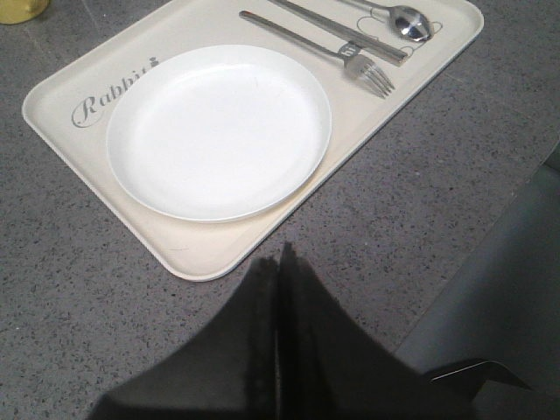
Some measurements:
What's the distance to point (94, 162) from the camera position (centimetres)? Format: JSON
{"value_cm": 36.1}

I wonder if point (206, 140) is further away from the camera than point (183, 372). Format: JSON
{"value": true}

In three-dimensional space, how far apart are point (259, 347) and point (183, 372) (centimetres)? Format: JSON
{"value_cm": 1.5}

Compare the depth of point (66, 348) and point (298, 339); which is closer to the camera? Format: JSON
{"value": "point (298, 339)"}

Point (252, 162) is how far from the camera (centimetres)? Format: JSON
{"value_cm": 34.8}

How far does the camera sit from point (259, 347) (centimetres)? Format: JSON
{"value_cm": 7.4}

